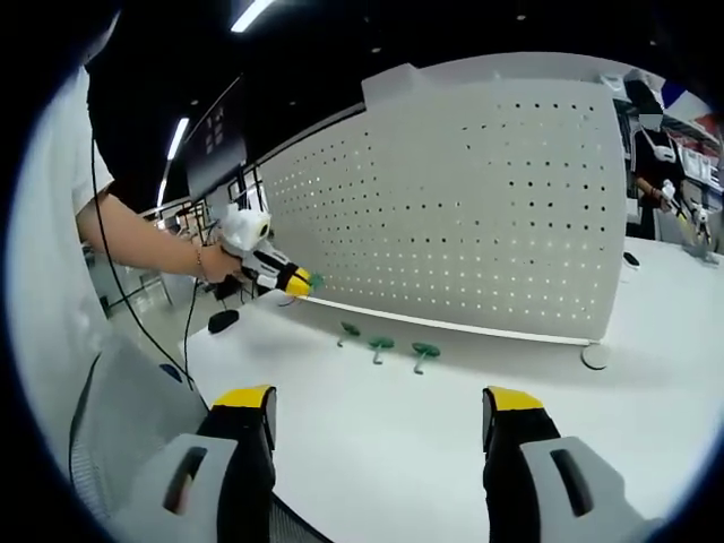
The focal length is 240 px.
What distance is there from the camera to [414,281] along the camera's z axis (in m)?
0.396

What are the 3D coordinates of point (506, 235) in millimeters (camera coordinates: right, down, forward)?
(174, -56, 281)

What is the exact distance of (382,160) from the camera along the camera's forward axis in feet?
1.111

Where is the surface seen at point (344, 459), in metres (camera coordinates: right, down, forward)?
(-0.032, 0.191, 0.197)

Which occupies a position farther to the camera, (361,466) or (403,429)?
(403,429)

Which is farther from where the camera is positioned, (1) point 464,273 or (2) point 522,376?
(1) point 464,273

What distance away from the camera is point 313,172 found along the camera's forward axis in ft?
1.396

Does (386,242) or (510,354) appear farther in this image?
(386,242)

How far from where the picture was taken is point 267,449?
69 mm

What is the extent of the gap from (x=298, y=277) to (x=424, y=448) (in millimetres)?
316

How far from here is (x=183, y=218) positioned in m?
3.989

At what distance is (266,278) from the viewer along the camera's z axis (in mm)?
356

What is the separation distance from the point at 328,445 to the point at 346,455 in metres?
0.026

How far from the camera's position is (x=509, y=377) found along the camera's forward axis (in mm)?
258

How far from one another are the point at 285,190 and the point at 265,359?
0.366 metres

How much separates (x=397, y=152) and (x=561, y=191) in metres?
0.237

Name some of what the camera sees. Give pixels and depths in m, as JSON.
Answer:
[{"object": "tall white perforated pegboard panel", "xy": [475, 215], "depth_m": 0.296}, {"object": "white worktop", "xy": [453, 419], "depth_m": 0.224}]

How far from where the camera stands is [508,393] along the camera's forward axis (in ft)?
0.299
